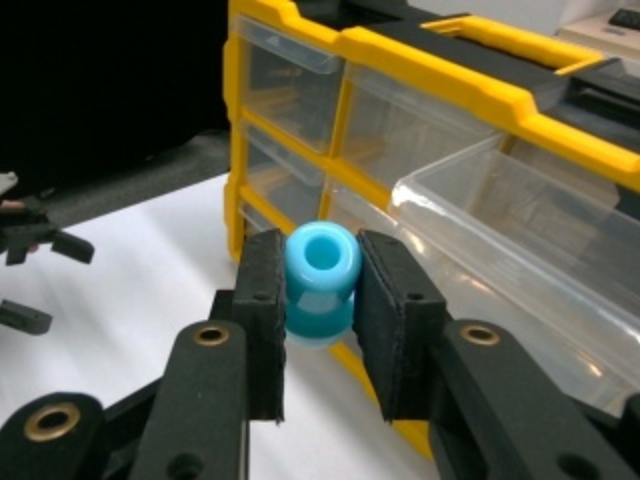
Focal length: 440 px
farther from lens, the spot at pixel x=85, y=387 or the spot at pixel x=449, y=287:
spot at pixel x=85, y=387
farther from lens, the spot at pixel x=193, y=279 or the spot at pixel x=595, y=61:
spot at pixel x=193, y=279
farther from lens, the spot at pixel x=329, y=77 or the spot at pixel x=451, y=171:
spot at pixel x=329, y=77
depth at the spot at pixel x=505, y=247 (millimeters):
166
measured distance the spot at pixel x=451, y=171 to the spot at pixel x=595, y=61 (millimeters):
171
